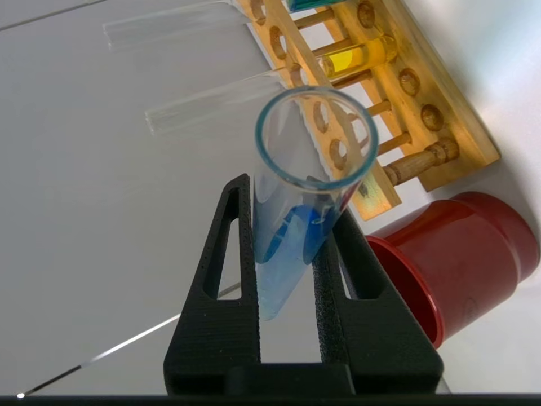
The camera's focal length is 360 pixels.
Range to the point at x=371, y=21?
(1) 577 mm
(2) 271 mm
(2) 271 mm
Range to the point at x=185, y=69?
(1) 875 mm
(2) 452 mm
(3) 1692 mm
(2) 452 mm
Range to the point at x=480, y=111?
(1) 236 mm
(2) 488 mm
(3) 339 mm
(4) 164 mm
(1) 236 mm
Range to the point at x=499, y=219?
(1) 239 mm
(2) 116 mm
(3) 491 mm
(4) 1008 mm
(1) 239 mm
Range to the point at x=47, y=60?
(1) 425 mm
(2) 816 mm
(1) 425 mm
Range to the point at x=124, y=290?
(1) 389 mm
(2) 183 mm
(1) 389 mm
